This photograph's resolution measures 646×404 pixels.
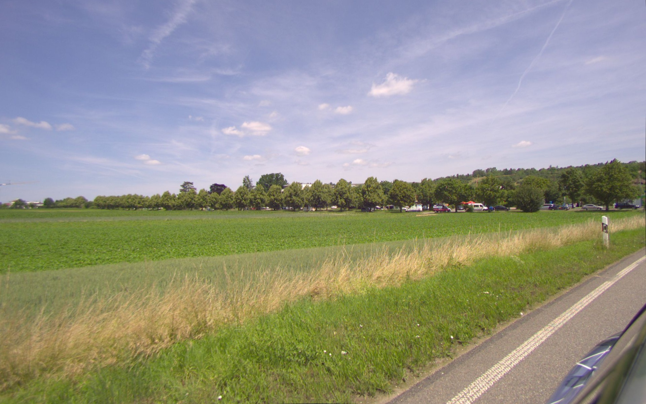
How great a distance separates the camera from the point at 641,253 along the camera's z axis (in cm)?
903

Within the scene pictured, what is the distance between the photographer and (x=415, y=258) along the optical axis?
13.0m

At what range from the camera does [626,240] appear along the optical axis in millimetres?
11402

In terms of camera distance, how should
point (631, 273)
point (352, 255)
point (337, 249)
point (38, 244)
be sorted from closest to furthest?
point (631, 273)
point (352, 255)
point (337, 249)
point (38, 244)

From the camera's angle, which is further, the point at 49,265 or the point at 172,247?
the point at 172,247

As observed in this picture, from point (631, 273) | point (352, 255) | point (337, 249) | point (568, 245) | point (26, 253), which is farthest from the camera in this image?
point (26, 253)

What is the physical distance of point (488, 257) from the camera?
7.61 m

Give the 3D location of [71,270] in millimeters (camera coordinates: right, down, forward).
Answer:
(-9045, 2541, 12211)

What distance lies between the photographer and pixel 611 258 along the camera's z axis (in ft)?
26.0

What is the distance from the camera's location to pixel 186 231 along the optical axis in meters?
32.8

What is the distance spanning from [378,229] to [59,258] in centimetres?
2746

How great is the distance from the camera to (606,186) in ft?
233

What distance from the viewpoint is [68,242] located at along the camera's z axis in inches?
898

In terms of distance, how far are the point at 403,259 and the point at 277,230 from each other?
22485 millimetres

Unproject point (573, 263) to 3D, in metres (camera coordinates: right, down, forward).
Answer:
(5.58, 1.37, 7.31)

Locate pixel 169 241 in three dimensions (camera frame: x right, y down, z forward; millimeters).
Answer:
(-10825, 3029, 24175)

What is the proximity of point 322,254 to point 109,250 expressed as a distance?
13047 millimetres

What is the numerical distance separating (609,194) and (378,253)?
83.9 metres

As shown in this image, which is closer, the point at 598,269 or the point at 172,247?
the point at 598,269

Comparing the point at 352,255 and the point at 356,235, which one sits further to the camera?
the point at 356,235

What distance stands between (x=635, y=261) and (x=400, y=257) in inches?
281

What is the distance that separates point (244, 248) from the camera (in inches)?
744

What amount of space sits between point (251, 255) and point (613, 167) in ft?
296
